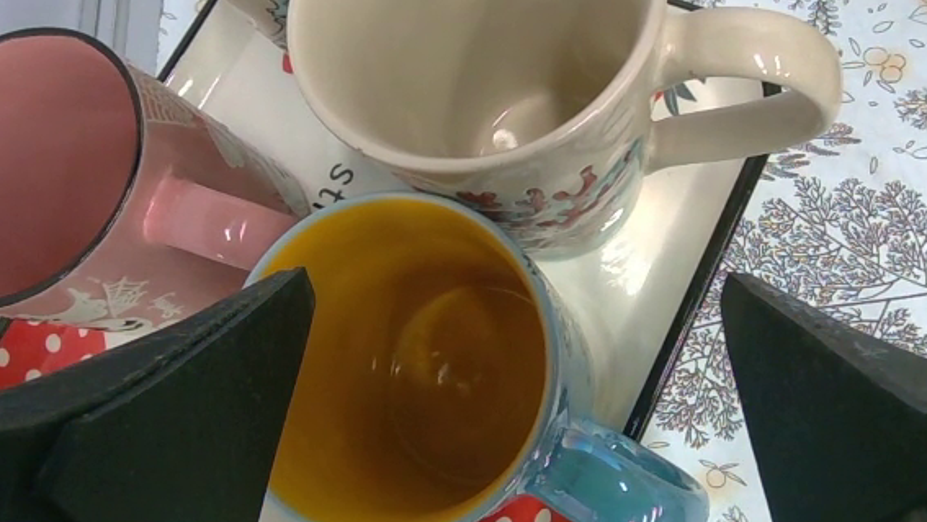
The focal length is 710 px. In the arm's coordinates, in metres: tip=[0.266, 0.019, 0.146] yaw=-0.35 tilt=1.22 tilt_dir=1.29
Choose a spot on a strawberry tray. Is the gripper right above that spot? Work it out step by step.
Strawberry tray: pixel (653, 292)
Where the gripper would land: (529, 307)
Error right in the image ~ 0.030 m
Error up in the image ~ 0.025 m
Image right, in the arm's axes = (cos(yaw), sin(yaw)) = (cos(-0.35), sin(-0.35)) = (0.939, -0.343)
Image up, in the arm's axes = (-sin(yaw), cos(yaw)) = (0.343, 0.939)
Move = error right * image right + error up * image up = 0.030 * (0.939, -0.343) + 0.025 * (0.343, 0.939) = (0.037, 0.013) m
Target = tip + move = (0.266, 0.019) + (0.037, 0.013) = (0.303, 0.032) m
Length of the move = sqrt(0.037**2 + 0.013**2) = 0.039 m
Lined up (within 0.02 m)? 0.039 >= 0.02, so no
